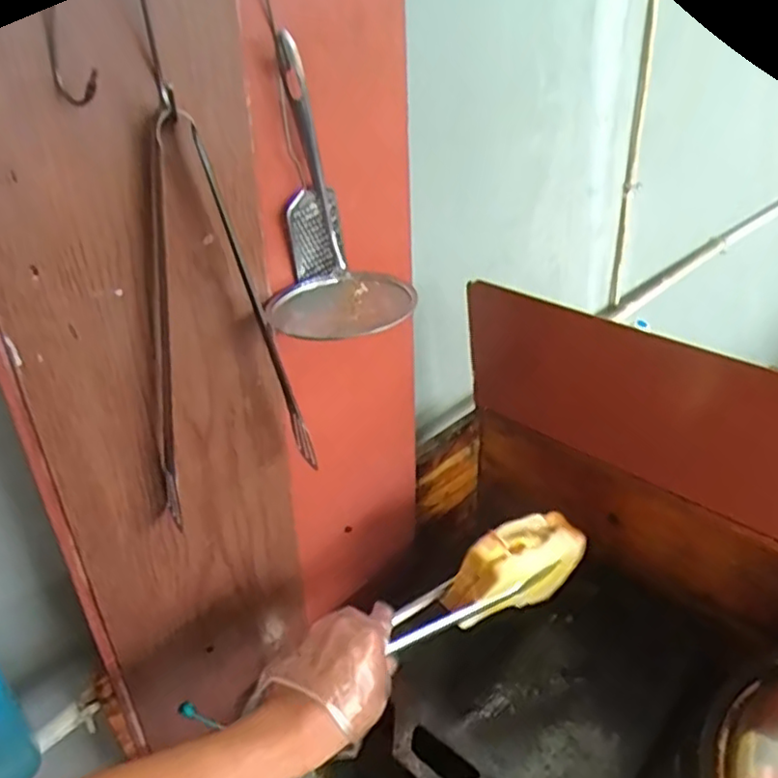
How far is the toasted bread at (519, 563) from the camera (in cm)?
68.4
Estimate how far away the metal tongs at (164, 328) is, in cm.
49.5
